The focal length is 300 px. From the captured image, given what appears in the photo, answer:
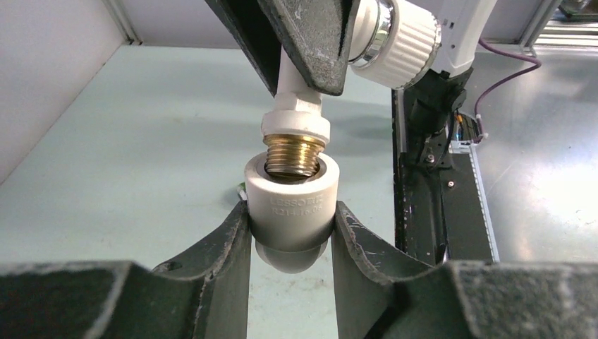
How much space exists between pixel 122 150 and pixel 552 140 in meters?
0.805

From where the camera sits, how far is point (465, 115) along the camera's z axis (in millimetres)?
583

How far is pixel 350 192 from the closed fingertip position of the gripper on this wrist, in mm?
365

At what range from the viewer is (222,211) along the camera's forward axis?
496mm

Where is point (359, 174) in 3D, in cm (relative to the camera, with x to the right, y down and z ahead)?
(10.1, 0.6, 52.5)

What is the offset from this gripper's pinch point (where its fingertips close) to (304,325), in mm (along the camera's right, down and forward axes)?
(6, 183, 242)

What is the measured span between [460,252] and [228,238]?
43.0cm

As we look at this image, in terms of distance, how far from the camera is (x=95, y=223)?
0.495 m

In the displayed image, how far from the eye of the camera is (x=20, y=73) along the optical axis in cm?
58.6

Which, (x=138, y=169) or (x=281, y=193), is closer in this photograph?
(x=281, y=193)

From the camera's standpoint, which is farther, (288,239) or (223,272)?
(288,239)

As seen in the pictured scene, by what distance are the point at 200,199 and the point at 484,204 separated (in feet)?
1.508

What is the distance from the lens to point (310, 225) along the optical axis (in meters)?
0.117

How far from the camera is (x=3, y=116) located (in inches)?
22.09

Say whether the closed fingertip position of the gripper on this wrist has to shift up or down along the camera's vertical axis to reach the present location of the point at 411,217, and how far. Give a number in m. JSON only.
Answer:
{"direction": "down", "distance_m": 0.056}

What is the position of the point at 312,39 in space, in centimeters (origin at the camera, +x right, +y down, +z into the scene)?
(0.4, -4.6, 10.6)

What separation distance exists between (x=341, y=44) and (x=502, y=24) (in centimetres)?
79.6

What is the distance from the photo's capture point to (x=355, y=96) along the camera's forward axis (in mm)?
642

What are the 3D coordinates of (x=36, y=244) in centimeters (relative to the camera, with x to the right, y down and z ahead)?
(-42.3, 11.7, 47.9)

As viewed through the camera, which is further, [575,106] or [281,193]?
[575,106]

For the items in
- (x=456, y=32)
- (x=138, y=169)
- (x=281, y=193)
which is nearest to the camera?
(x=281, y=193)

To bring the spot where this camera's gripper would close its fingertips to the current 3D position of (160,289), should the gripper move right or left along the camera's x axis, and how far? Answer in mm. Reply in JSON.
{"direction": "left", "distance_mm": 18}

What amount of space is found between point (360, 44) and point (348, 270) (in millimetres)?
94

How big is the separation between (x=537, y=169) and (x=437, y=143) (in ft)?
0.550

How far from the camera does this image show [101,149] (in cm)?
59.3

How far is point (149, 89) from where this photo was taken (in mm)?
696

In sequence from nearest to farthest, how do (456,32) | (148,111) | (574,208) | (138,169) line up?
1. (456,32)
2. (574,208)
3. (138,169)
4. (148,111)
